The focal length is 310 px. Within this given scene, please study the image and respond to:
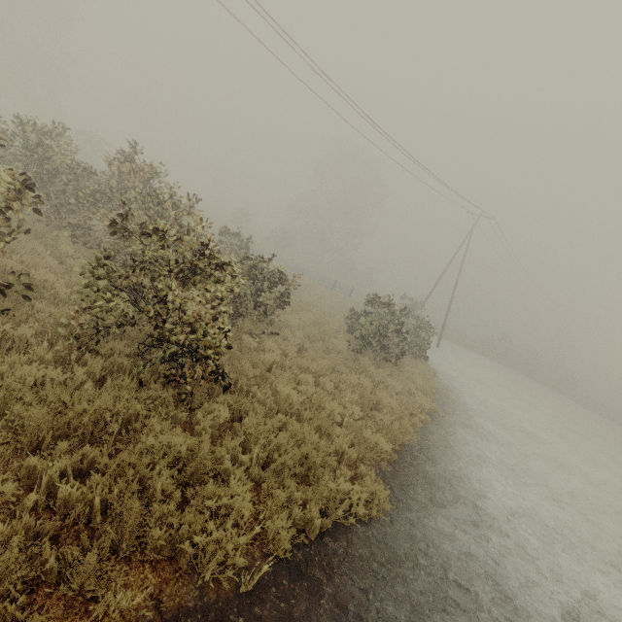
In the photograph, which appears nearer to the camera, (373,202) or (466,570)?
(466,570)

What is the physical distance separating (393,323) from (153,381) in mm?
9323

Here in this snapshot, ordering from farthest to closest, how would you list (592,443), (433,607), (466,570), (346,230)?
(346,230), (592,443), (466,570), (433,607)

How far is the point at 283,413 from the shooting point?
23.0 ft

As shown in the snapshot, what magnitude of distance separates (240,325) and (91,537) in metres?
6.86

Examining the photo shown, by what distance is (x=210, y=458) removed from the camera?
13.9ft

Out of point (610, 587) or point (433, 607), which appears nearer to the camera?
point (433, 607)

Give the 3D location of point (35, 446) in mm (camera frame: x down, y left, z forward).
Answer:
(1693, 3440, 3883)

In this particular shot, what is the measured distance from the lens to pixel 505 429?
47.8 feet

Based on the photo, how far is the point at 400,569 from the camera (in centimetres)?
477

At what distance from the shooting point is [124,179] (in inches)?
374

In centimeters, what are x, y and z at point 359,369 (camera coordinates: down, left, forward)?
(221, -181, 1169)

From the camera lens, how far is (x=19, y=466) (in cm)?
361

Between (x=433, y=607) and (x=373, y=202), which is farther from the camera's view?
(x=373, y=202)

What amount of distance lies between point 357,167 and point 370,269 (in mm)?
15446

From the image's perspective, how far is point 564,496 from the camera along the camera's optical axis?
1059 centimetres

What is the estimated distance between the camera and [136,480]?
3566 millimetres

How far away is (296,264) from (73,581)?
106 feet

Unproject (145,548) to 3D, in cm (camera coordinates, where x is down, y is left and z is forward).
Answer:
(262, 183, 343)

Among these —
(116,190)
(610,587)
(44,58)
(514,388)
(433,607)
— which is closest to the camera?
(433,607)
